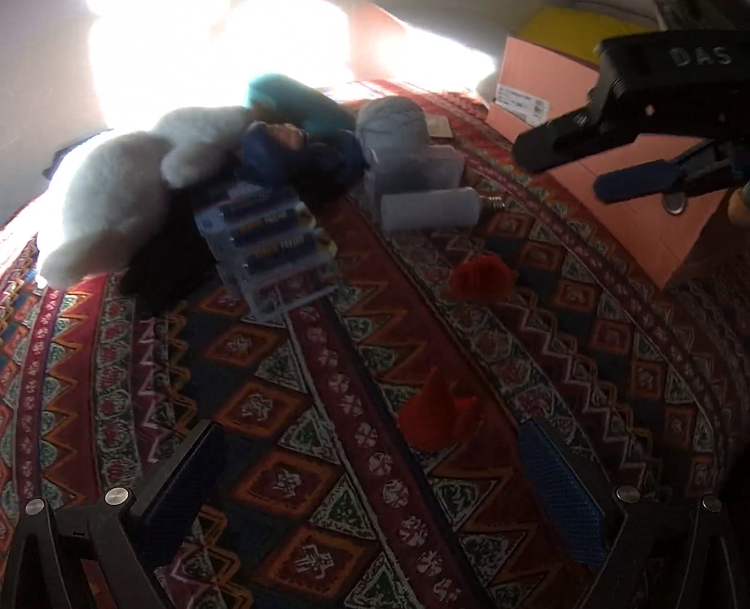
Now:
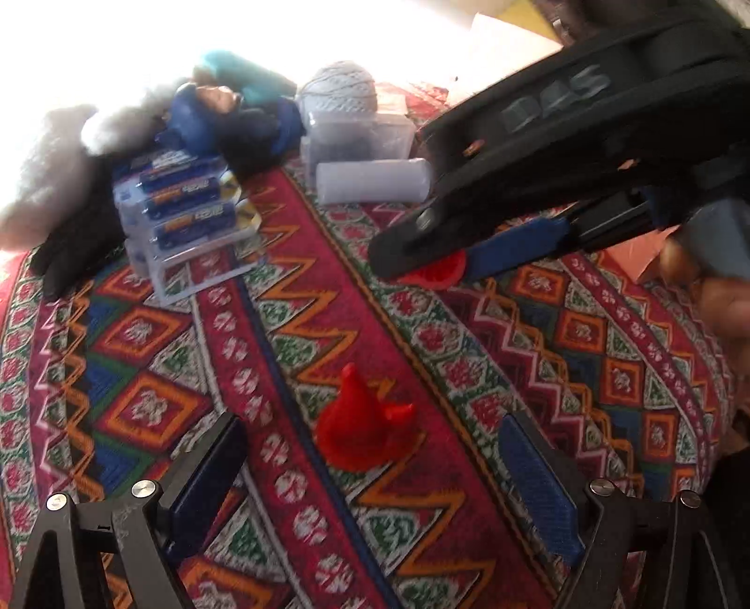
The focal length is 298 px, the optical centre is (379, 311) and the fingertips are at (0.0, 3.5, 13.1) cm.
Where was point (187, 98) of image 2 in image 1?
[260, 137]
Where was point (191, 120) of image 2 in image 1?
[266, 158]
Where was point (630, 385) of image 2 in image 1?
[653, 382]
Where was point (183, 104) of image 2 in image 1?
[256, 142]
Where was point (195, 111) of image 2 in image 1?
[268, 150]
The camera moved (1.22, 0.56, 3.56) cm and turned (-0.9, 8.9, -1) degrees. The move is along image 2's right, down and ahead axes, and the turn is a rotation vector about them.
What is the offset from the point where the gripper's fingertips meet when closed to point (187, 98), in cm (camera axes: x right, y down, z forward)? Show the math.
Same point in image 1: (260, 137)
Lens distortion: too large to triangulate
Depth ≈ 13.1 cm
Right of the camera ≈ -13.0 cm
Down from the camera ≈ -14.5 cm
Offset = (right, down, depth) - fingertips = (-13.0, -14.5, 13.1) - (0.0, 3.5, 13.1) = (-13.0, -18.0, 0.0) cm
If I closed now, would that point be between the fingertips? no
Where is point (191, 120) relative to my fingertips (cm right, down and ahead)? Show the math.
Same point in image 1: (266, 158)
Lens distortion: too large to triangulate
Depth ≈ 13.5 cm
Right of the camera ≈ -12.2 cm
Down from the camera ≈ -12.4 cm
Offset = (right, down, depth) - fingertips = (-12.2, -12.4, 13.5) - (0.0, 3.5, 13.1) = (-12.2, -15.9, 0.4) cm
If I closed now, would that point be between the fingertips? no
